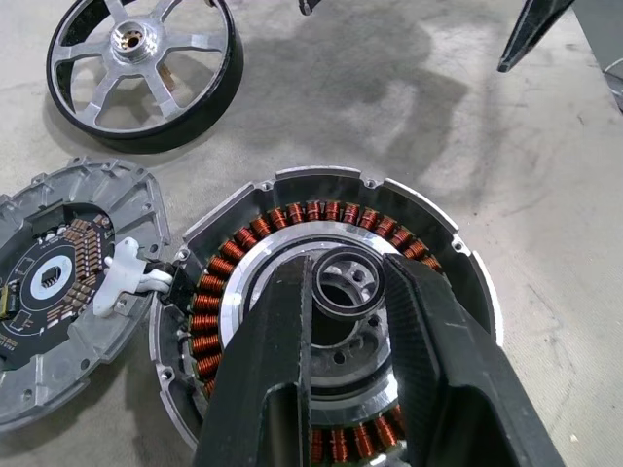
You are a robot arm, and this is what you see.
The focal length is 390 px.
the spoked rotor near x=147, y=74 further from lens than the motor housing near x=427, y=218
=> Yep
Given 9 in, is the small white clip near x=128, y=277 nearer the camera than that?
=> Yep
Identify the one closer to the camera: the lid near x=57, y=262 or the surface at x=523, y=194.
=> The lid near x=57, y=262
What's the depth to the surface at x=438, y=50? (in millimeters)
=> 205 mm
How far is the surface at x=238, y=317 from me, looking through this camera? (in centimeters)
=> 11.0 cm
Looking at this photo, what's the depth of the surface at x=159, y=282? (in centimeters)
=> 10.7 cm
